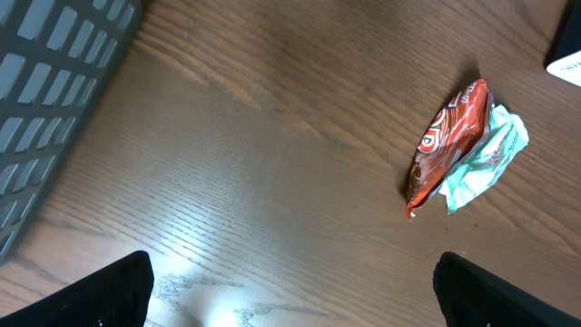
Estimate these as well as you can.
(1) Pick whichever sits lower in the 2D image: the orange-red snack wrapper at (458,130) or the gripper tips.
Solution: The gripper tips.
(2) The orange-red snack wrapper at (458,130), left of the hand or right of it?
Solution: right
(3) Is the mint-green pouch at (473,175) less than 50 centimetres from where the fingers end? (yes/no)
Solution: Yes.
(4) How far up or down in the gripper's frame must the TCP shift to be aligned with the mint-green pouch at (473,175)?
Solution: Down 7.1 centimetres.
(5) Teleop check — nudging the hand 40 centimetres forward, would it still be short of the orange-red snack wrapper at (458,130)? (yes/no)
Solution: No.
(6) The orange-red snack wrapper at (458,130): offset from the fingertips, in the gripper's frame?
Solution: Right 17.7 centimetres, then down 3.2 centimetres, then forward 22.5 centimetres.
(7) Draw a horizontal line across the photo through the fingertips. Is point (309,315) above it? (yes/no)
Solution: No.
